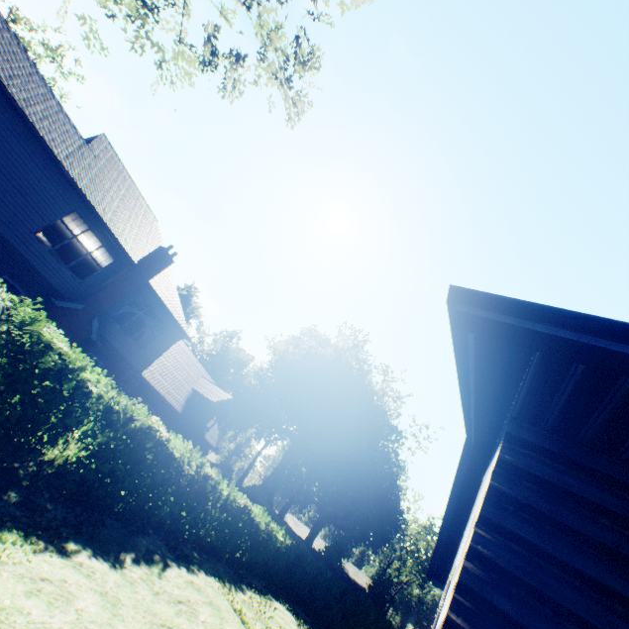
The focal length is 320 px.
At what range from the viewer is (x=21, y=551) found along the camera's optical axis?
504 cm

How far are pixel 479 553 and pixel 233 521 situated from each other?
14333 millimetres

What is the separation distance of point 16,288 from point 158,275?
6604 millimetres

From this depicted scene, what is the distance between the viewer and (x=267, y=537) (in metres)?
16.4

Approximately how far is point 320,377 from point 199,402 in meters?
26.0

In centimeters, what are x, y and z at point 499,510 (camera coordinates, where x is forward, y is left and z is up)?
(235, -138, -146)

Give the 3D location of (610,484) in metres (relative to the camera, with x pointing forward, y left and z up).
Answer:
(2.32, -2.16, -1.25)

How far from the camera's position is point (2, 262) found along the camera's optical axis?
42.1ft

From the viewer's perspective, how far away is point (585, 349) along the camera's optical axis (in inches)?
72.9

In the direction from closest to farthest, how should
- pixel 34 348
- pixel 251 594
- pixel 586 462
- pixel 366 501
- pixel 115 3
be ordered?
pixel 586 462 < pixel 34 348 < pixel 115 3 < pixel 251 594 < pixel 366 501

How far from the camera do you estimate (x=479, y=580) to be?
2109mm

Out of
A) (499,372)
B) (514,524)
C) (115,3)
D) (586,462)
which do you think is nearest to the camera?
(514,524)

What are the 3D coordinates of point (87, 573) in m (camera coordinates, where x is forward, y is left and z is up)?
(5.85, 4.20, -4.79)

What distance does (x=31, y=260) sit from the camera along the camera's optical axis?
13.5 metres

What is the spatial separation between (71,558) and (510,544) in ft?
24.8

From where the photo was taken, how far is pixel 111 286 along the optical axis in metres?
15.8

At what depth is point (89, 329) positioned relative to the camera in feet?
50.8

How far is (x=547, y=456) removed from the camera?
2535mm

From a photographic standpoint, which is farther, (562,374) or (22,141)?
(22,141)

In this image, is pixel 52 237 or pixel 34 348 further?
pixel 52 237

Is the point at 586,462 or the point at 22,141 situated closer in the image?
the point at 586,462

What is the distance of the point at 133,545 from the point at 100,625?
3787 millimetres

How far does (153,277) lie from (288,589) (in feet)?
67.4
